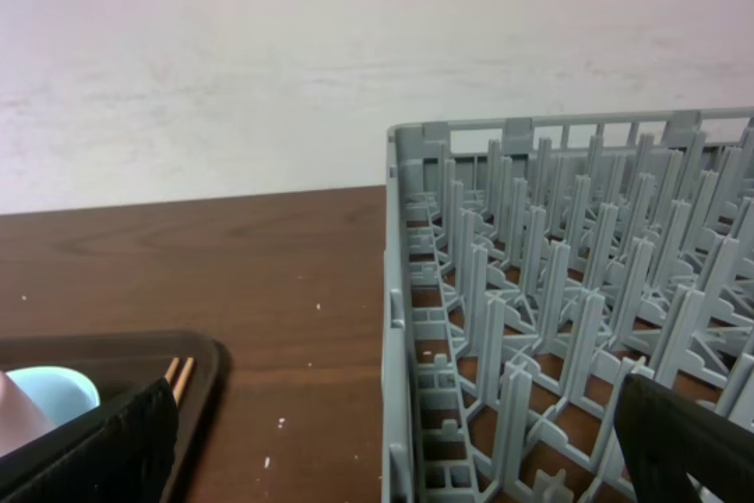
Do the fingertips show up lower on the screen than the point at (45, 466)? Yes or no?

No.

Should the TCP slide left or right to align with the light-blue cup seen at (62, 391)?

Left.

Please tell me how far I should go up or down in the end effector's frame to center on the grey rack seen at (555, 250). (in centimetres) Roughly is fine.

Down 5 centimetres.

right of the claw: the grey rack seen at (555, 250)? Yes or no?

Yes.

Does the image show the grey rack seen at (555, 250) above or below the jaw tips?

Above.

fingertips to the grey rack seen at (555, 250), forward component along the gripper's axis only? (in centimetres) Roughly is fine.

20 centimetres.

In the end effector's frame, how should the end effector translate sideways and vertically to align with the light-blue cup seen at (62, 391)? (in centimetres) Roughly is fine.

Left 20 centimetres, down 12 centimetres.

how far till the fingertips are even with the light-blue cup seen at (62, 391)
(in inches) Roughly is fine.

5 inches.

